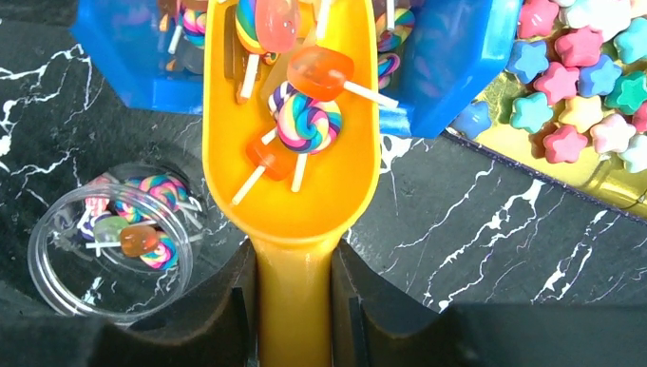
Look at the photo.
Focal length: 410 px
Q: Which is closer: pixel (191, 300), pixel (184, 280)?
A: pixel (191, 300)
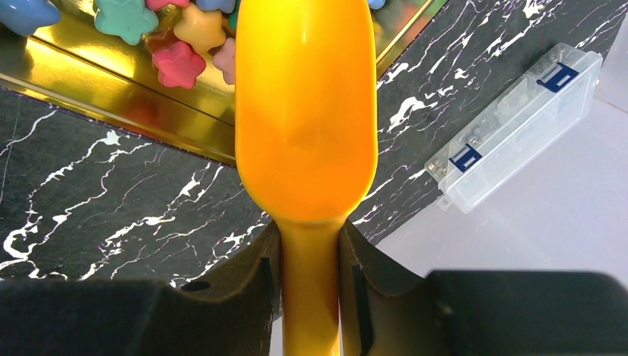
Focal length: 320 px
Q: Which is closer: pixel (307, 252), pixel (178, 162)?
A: pixel (307, 252)
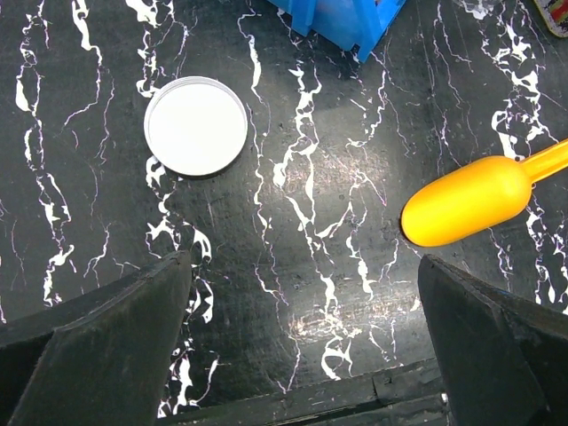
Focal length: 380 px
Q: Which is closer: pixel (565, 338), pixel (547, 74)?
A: pixel (565, 338)
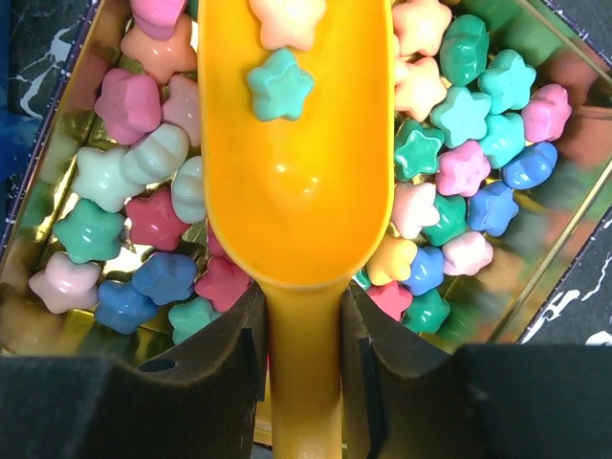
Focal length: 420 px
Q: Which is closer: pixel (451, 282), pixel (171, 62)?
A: pixel (171, 62)
